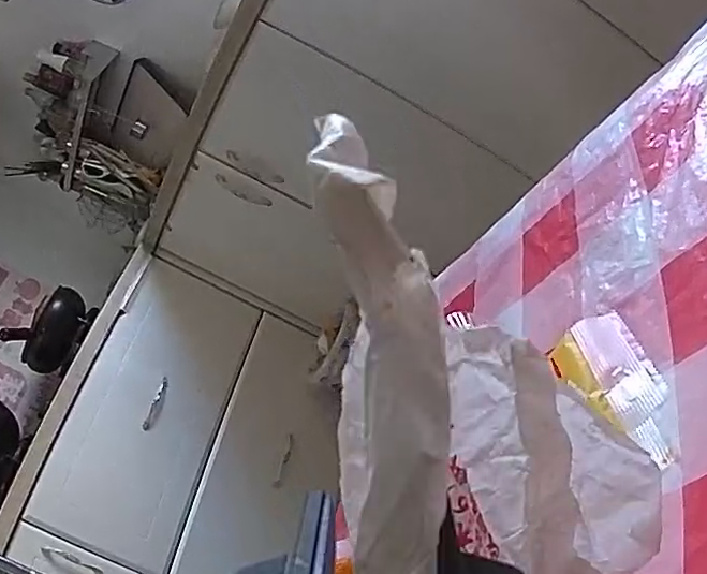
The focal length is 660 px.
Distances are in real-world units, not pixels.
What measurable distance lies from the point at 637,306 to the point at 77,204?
85.61 inches

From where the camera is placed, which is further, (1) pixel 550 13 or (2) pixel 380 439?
(1) pixel 550 13

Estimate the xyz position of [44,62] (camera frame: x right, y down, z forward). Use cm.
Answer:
(-95.4, -71.2, 181.0)

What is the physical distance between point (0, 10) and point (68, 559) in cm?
168.7

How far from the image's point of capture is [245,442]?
150.3cm

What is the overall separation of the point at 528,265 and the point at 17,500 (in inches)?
46.85

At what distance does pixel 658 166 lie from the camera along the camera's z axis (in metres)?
0.322

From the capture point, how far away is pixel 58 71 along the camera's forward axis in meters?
1.845

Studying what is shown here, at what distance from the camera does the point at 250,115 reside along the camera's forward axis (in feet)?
4.373

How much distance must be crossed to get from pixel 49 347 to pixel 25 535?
0.608 meters

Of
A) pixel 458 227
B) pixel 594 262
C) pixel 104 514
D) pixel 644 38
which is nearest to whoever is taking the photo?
pixel 594 262

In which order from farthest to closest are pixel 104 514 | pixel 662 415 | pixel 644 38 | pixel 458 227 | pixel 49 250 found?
pixel 49 250 → pixel 458 227 → pixel 104 514 → pixel 644 38 → pixel 662 415

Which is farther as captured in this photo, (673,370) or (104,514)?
(104,514)

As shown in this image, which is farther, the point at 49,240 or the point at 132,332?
the point at 49,240

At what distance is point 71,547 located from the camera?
1.184 meters

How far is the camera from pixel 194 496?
1.374 metres

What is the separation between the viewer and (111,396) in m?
1.405

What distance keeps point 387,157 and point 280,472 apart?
2.482 ft

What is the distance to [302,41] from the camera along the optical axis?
1187 mm

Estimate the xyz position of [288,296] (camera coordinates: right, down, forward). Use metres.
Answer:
(-0.168, 0.024, 1.693)

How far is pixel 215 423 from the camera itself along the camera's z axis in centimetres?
149.4

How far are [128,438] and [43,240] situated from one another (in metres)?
1.084

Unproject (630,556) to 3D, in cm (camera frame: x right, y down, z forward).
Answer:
(6.7, 6.4, 14.0)
